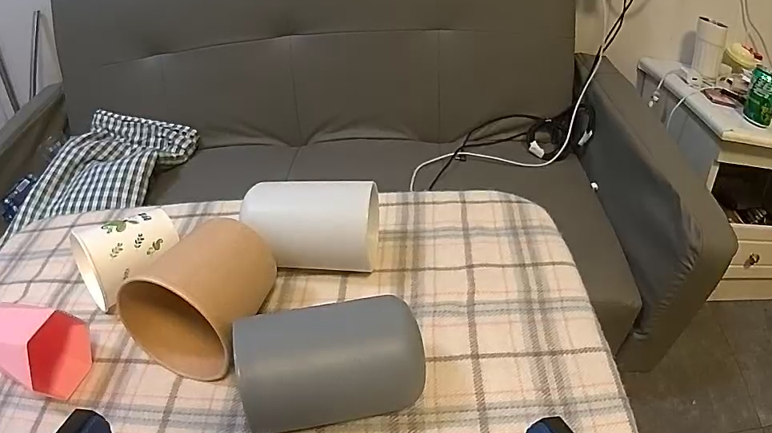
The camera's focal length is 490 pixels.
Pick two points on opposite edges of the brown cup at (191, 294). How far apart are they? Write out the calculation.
True size ≈ 11.6 cm
Edges: (157, 361), (231, 219)
Size in pixels = √((231 − 157)² + (361 − 219)²) = 160 px
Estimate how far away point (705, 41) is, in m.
0.75
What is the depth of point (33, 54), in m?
1.06
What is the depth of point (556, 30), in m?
0.81
